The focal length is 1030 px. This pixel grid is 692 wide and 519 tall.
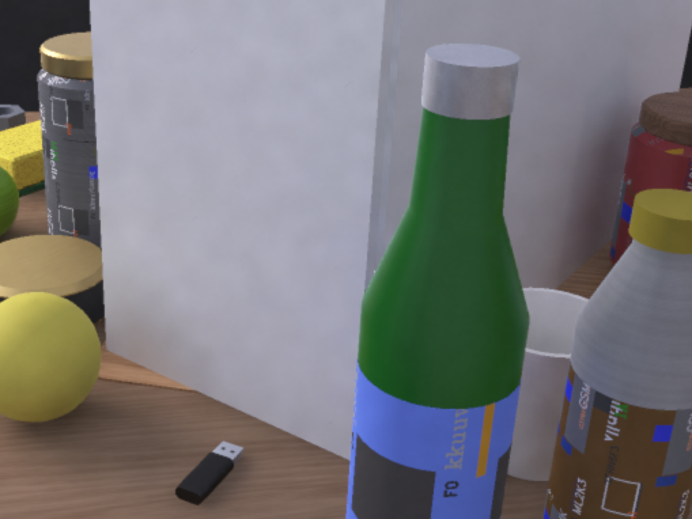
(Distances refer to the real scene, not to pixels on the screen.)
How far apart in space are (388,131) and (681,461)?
17.7 cm

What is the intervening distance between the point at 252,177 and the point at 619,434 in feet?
0.665

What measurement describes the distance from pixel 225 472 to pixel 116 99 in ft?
0.641

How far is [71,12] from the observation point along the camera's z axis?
3.670 feet

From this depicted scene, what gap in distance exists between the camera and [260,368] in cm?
53.0

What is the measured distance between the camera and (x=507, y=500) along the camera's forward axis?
49.9cm

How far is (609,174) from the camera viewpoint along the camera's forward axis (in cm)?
73.3

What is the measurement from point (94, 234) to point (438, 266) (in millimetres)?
376

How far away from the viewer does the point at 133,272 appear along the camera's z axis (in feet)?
1.837

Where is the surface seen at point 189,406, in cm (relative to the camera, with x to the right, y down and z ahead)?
(-8.4, 7.9, 55.2)

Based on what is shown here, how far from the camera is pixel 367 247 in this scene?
0.465 m

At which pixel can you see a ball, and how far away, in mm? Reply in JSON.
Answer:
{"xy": [34, 356], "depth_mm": 493}

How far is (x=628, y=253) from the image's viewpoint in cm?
39.2

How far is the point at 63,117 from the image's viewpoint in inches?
25.05

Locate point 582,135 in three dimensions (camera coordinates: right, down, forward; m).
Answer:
(0.148, -0.078, 0.660)

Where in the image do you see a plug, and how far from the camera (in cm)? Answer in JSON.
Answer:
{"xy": [208, 473], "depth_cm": 49.0}

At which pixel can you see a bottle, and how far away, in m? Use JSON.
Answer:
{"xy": [442, 338], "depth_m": 0.349}
